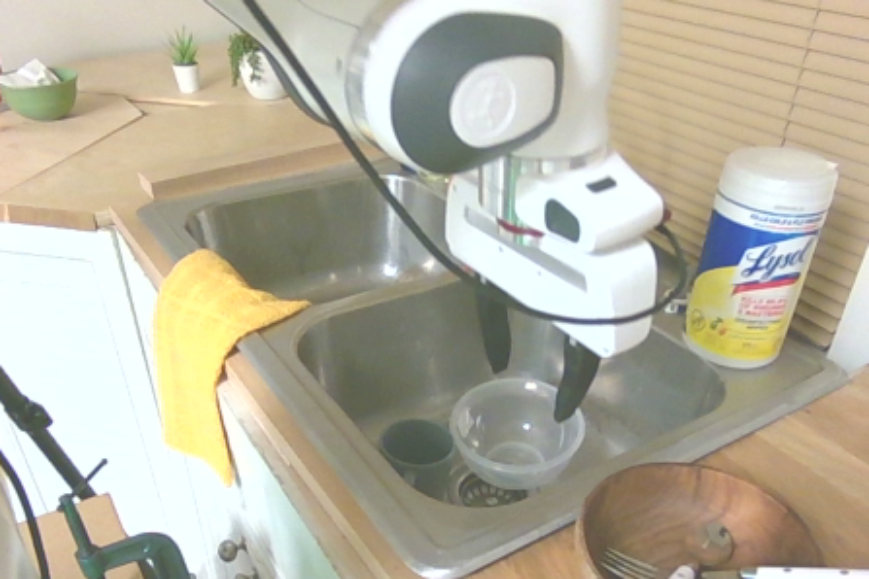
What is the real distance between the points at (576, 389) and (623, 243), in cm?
13.8
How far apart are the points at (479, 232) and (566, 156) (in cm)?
12.4
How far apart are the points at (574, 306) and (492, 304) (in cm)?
11.4
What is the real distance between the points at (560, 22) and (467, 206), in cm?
18.6
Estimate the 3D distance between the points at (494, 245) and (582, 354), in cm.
10.6
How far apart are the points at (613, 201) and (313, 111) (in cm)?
19.5
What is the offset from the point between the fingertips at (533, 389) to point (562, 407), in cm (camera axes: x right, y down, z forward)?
1.6, 1.4, -4.8
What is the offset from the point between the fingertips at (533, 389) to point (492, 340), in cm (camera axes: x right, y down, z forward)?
-3.4, -4.1, 0.4
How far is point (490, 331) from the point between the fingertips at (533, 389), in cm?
6.1
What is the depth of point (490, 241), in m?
0.573
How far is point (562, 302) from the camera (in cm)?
52.5
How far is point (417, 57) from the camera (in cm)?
37.8
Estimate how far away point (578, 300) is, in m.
0.510
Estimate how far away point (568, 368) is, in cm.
56.3
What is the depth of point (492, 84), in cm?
39.3
